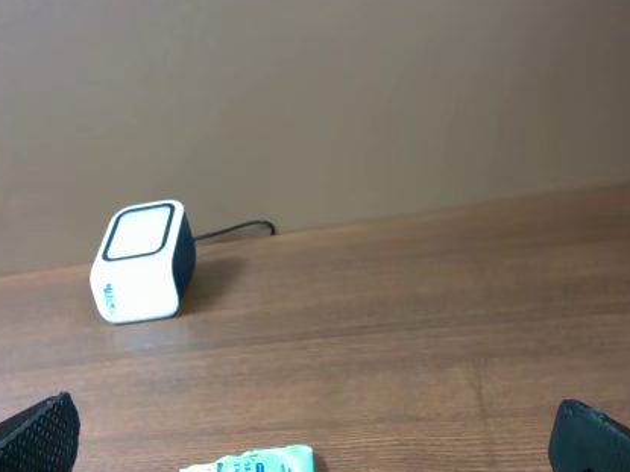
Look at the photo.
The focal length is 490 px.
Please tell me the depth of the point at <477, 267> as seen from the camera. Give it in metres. 0.477 metres.
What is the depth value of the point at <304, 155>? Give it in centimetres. Depth: 59.6 centimetres.
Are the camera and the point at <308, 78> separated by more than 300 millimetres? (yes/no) yes
